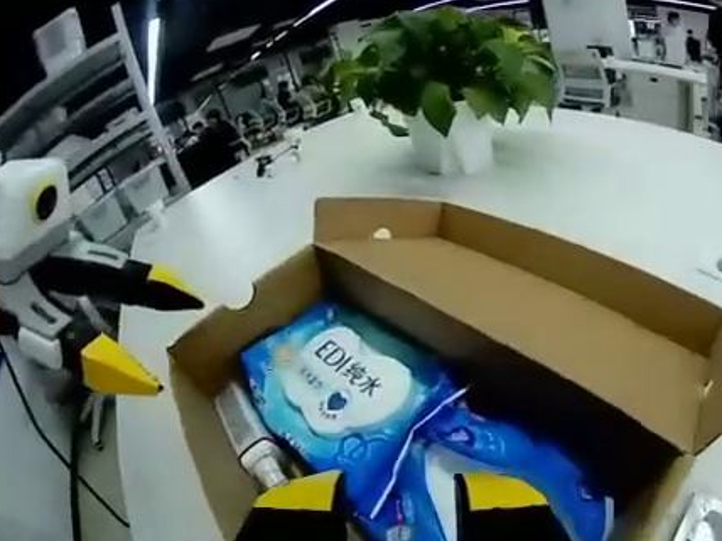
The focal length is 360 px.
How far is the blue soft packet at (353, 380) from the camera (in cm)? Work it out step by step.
Physical span ~ 10.3 cm
Edge pixels: (291, 446), (395, 338)
Span in pixels = sqrt((395 - 291)**2 + (446 - 338)**2) = 150 px
Distance from the camera = focal length * physical span / span in pixels = 360 * 10.3 / 150 = 24.7 cm
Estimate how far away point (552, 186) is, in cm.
45.7
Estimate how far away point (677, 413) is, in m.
0.118
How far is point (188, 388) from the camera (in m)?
0.229
